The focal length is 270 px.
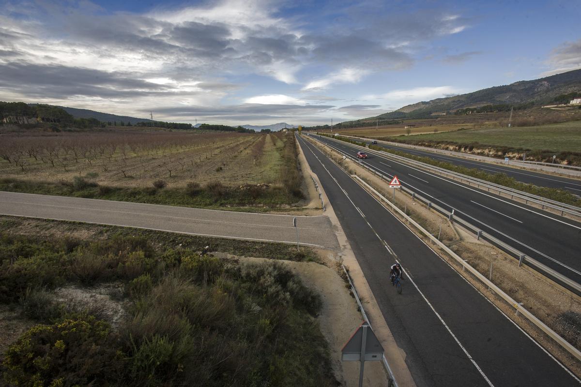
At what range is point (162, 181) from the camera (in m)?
27.3

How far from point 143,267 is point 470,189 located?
98.1 feet

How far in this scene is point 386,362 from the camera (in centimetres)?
762

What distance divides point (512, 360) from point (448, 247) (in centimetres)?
765

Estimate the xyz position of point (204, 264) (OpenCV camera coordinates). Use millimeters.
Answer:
(-3482, 2877, 10789)

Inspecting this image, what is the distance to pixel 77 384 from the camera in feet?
13.1

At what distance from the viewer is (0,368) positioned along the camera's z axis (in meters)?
4.20

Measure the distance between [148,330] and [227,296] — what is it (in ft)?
9.43

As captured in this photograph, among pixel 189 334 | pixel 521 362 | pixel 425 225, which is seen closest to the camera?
pixel 189 334

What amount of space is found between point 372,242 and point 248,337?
36.6 feet

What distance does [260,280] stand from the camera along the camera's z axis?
425 inches

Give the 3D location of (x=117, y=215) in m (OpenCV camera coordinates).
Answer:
(-13.18, 1.71, 20.39)

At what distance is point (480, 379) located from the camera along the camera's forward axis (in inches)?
300

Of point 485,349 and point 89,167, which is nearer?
point 485,349

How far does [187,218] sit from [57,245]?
8.79 meters

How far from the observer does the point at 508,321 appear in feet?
31.9

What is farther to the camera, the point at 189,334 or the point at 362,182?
the point at 362,182

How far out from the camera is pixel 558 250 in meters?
14.2

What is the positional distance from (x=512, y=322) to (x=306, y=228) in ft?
38.4

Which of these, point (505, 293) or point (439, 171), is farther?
point (439, 171)

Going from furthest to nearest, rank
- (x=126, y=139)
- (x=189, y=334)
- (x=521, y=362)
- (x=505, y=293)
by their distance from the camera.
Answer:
(x=126, y=139) → (x=505, y=293) → (x=521, y=362) → (x=189, y=334)

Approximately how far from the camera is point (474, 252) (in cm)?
1448

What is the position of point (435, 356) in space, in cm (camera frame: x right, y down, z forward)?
(457, 516, 846)
